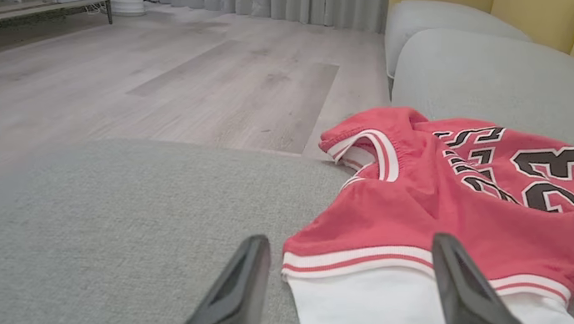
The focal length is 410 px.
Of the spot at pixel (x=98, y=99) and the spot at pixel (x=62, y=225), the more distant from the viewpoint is the spot at pixel (x=98, y=99).
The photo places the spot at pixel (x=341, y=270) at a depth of 0.211 meters.
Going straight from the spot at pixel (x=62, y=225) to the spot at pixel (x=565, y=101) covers 0.723 meters.
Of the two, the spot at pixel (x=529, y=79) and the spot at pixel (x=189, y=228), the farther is the spot at pixel (x=529, y=79).
